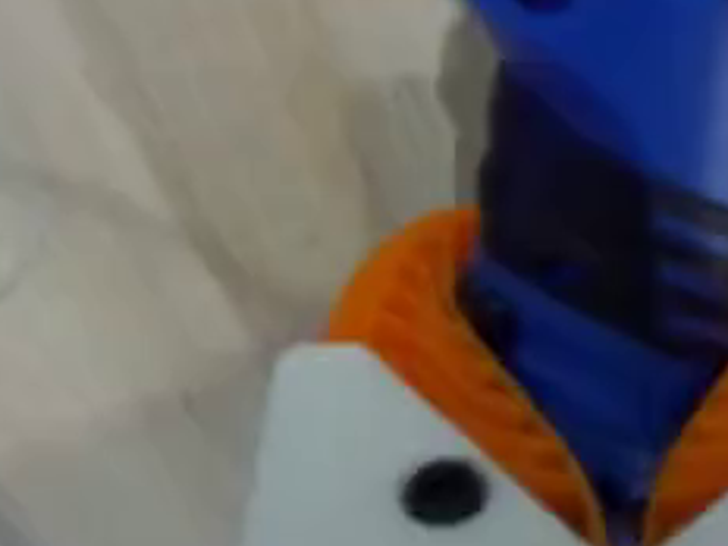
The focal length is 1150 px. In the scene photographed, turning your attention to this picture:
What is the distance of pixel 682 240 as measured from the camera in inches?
6.26

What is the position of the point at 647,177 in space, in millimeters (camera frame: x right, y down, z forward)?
(40, -13, 158)

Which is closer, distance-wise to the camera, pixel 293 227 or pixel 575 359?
pixel 575 359

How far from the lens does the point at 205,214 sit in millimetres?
271

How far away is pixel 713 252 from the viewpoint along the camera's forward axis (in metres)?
0.158

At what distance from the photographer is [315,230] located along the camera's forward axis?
0.893 feet

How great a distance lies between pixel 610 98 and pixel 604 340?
0.116 ft

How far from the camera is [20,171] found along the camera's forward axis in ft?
0.872

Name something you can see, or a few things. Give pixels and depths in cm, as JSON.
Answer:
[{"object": "screwdriver", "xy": [613, 70], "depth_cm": 15.6}]

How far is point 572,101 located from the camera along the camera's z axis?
159mm

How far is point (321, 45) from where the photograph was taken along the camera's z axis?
0.245 metres

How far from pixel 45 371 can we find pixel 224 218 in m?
0.063

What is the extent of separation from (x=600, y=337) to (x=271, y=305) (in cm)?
13.3

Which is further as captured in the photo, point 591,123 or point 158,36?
point 158,36

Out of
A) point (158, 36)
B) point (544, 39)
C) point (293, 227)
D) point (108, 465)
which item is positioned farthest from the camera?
point (108, 465)

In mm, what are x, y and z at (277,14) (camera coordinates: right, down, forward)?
(-17, -54, 242)

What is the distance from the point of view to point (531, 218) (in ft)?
0.540

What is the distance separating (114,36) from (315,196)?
54mm
